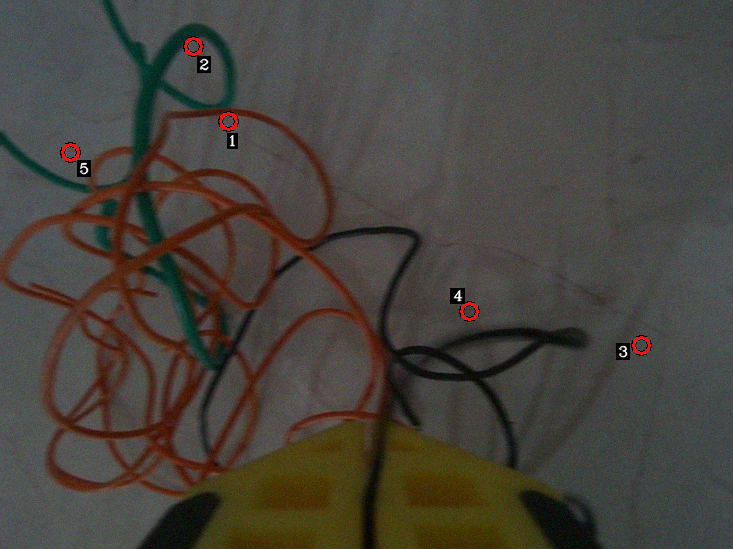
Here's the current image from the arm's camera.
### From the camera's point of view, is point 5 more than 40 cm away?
no

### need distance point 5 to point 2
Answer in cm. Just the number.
7.0

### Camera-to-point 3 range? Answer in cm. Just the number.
9.4

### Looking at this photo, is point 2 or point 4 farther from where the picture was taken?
point 2

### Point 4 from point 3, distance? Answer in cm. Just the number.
3.6

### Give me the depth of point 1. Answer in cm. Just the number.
14.5

